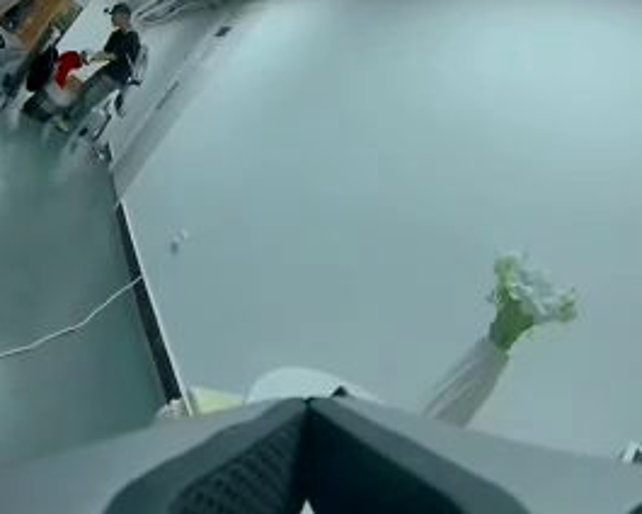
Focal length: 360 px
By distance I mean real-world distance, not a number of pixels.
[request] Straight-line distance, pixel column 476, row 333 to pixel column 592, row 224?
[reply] It comes to 14 in.
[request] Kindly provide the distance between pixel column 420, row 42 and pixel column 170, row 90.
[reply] Roughly 104 in.
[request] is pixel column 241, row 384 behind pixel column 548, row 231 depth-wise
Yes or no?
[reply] Yes
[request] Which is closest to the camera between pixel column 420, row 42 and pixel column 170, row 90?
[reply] Pixel column 420, row 42 is the nearer one.
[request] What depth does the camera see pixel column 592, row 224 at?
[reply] 29 in or so.
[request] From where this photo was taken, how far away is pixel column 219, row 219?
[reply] Around 64 in.
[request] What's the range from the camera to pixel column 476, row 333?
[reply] The depth is 32 in.
